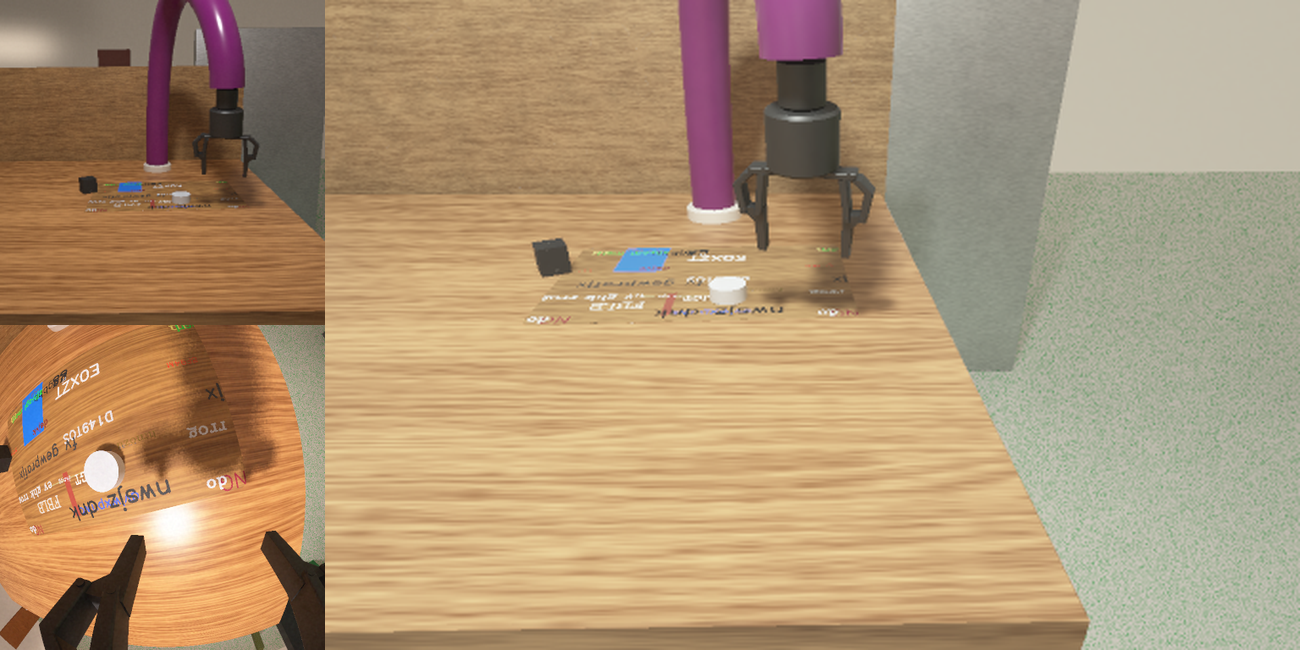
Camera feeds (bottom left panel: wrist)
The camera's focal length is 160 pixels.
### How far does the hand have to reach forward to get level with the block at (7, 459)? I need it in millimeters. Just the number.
83

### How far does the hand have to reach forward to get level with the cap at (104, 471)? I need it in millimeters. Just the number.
68

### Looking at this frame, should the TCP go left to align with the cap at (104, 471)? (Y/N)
Y

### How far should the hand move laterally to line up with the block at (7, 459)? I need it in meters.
left by 0.325

